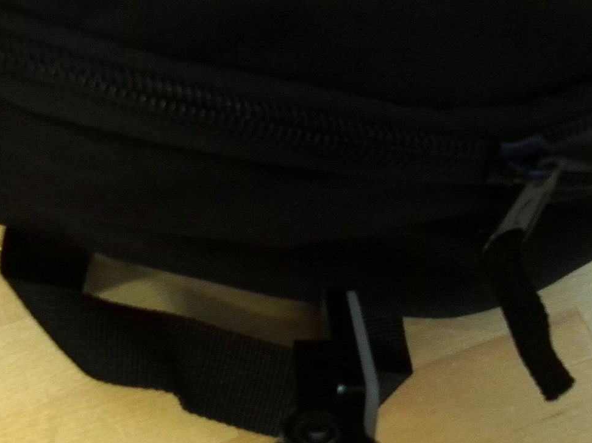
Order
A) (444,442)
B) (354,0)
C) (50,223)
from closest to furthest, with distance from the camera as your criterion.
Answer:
(354,0), (50,223), (444,442)

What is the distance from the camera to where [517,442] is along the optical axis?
195 millimetres

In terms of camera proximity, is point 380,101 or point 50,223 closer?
point 380,101

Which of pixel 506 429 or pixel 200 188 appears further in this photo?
pixel 506 429

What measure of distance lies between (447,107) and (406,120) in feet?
0.04

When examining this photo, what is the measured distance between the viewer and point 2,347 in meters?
0.19

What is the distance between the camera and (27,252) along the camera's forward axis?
0.19m

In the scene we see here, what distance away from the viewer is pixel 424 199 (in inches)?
5.81

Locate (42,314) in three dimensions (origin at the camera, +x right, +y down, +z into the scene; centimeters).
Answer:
(-6.8, 2.5, 16.8)

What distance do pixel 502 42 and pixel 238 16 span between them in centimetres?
5.3

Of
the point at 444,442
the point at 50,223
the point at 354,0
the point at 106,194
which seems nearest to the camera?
the point at 354,0

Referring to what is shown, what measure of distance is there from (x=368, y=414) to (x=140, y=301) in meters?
0.11

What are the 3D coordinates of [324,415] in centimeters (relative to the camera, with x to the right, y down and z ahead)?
(0.5, 3.3, 10.7)

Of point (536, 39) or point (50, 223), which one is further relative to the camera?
point (50, 223)

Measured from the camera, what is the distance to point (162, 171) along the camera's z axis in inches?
5.37

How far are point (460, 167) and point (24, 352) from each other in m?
0.14

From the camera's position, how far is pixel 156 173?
0.14 metres

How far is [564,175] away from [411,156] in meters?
0.04

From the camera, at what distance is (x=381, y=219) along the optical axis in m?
0.15

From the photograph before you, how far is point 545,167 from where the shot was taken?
13.8cm

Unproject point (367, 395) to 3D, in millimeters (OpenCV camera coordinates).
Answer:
(12, 30, 110)

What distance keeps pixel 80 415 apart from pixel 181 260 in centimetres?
5.5

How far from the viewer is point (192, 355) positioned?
0.17m
